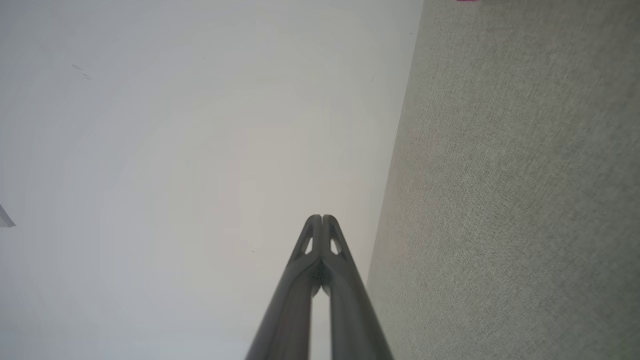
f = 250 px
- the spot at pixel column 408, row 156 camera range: 33.3cm.
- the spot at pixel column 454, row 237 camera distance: 21.5cm.
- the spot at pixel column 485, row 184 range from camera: 17.8cm.
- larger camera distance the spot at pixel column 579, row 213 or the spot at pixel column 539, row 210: The spot at pixel column 539, row 210.
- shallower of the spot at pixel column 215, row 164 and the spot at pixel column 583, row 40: The spot at pixel column 583, row 40.
